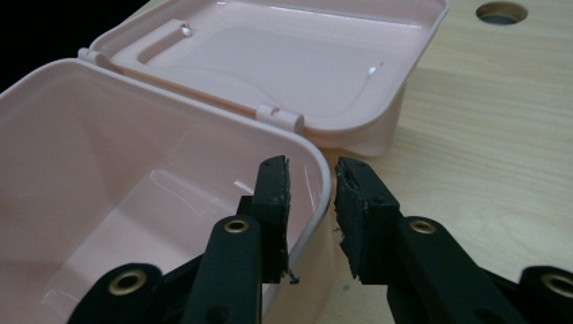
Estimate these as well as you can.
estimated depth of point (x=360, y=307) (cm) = 19
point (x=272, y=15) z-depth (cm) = 26
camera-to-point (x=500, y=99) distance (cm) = 26
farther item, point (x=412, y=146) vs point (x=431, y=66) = point (x=431, y=66)
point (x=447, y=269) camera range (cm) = 6
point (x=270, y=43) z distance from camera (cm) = 23
